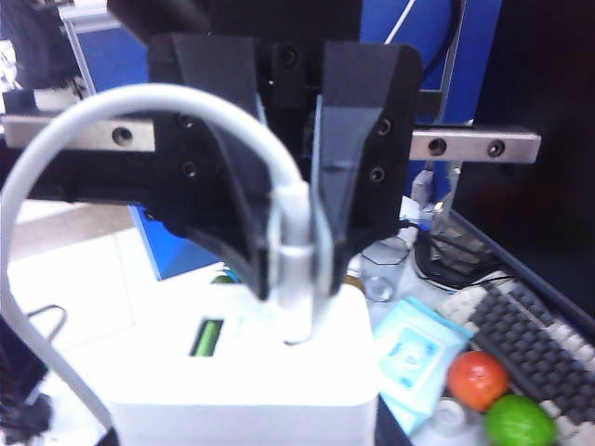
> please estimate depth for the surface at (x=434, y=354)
61.0 cm
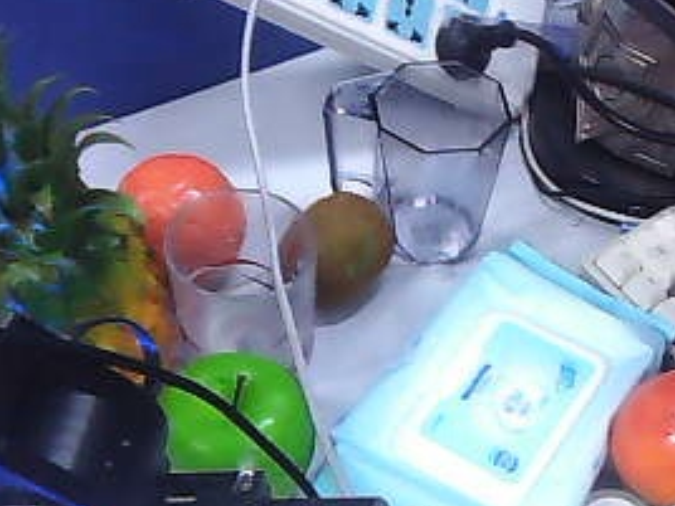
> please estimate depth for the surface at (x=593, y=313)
63.6 cm
